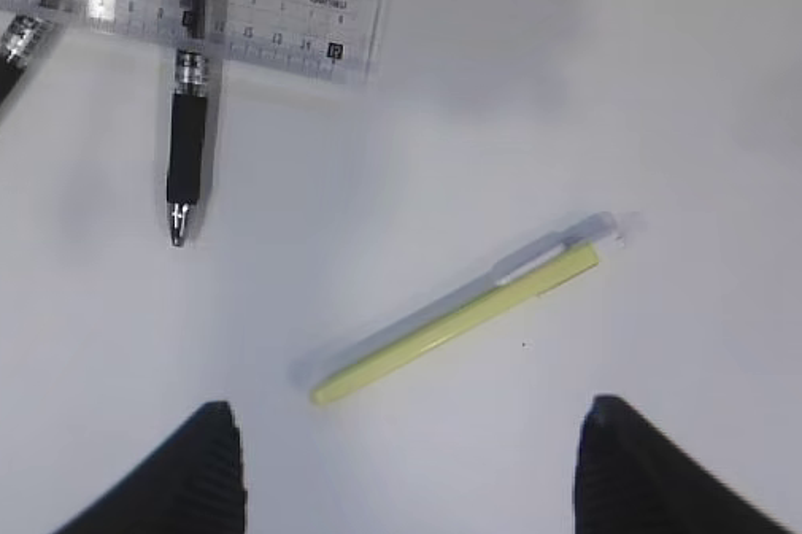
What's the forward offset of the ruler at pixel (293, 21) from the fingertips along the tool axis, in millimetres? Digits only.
176
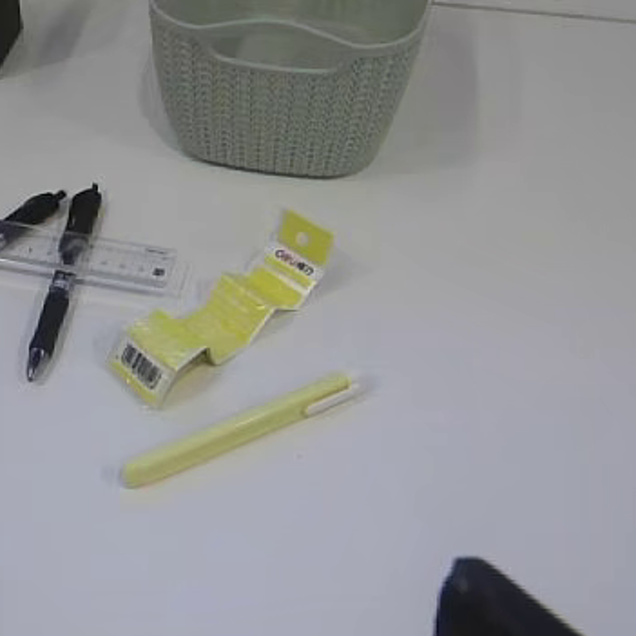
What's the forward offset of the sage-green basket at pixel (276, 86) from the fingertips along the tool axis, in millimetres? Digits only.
401
